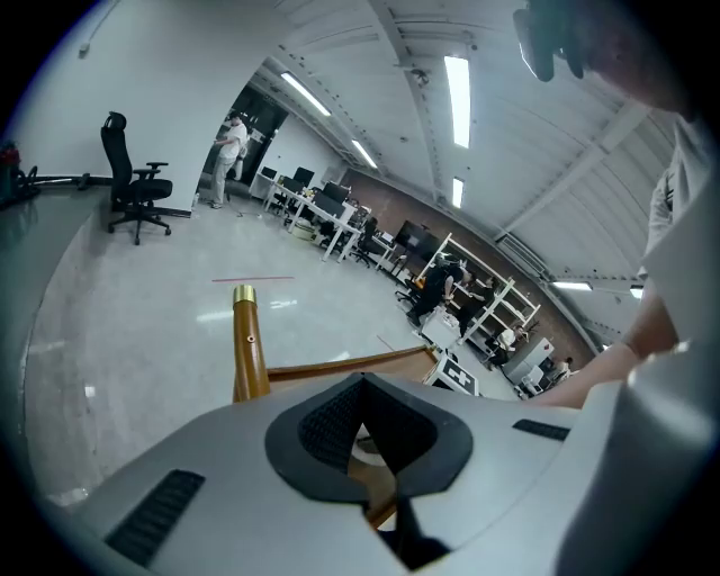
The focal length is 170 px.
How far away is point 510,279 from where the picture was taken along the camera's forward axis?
3344 millimetres

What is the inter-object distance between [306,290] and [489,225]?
453.6 centimetres

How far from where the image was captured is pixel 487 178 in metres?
2.20

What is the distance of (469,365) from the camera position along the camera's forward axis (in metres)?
2.88

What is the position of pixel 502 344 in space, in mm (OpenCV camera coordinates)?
(3351, 1232, 3219)

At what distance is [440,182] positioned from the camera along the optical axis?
11.362 ft

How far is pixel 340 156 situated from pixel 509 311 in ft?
23.01

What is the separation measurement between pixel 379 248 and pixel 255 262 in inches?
152.54

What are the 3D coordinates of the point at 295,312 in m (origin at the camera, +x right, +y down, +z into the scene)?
(-0.565, 0.178, 1.462)

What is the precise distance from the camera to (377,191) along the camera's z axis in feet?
16.12

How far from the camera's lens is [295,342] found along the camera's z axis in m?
1.18

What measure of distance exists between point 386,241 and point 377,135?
2754mm

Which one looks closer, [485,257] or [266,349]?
[266,349]

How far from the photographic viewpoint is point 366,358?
0.42 meters

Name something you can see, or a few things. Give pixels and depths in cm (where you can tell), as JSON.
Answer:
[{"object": "brass-capped post", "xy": [245, 336], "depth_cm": 14.6}, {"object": "office chair", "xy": [135, 187]}]

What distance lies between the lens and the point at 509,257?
3.62 m

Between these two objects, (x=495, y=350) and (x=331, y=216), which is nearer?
(x=331, y=216)

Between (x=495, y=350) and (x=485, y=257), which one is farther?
(x=485, y=257)
